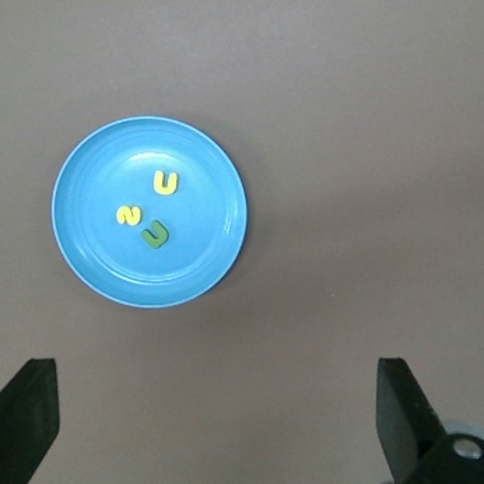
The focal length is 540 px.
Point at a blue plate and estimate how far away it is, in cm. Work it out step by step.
Location: (147, 235)
Endpoints: (52, 212), (246, 212)
Size in pixels = 246 - 52 = 194 px
True size ≈ 19.7 cm
Depth = focal length · true size / size in pixels = 540 · 19.7 / 194 = 54.8 cm
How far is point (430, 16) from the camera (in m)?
0.555
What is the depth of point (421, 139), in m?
0.568
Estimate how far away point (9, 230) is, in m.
0.572
